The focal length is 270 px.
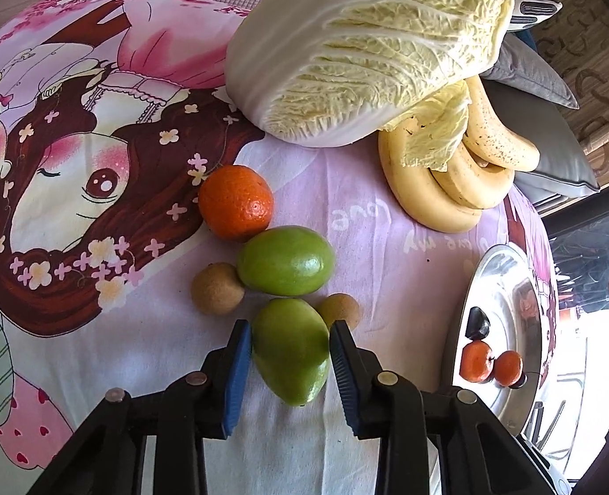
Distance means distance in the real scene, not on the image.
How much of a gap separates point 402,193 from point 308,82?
114 mm

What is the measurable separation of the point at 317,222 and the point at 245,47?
0.114 meters

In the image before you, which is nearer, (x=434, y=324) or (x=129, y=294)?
(x=129, y=294)

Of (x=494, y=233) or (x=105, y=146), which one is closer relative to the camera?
(x=105, y=146)

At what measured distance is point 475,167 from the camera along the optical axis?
179 mm

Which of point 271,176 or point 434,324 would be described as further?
point 434,324

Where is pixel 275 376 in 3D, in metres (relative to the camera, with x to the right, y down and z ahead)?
(-0.013, 0.058, 0.112)

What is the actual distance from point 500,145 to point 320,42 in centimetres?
16.3

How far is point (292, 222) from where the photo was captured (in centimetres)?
16.4

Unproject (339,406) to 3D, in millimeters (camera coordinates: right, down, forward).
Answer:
(22, 95, 142)

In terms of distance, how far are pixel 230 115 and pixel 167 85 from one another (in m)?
0.055

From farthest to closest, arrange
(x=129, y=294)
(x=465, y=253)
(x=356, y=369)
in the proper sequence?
(x=465, y=253) > (x=129, y=294) > (x=356, y=369)

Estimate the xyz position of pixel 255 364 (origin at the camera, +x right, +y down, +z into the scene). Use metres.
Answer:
(-0.024, 0.058, 0.124)

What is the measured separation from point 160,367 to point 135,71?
20.3cm

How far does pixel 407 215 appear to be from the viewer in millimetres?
214

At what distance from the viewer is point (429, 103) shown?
0.120m

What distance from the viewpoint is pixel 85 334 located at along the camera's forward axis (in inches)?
3.82

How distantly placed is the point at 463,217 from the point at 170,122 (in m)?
0.248

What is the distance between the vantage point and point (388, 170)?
0.186 metres

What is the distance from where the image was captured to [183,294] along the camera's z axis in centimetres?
12.6

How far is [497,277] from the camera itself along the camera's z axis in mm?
246

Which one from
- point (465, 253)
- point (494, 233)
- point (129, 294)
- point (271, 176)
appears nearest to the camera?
point (129, 294)

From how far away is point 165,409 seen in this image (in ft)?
0.191
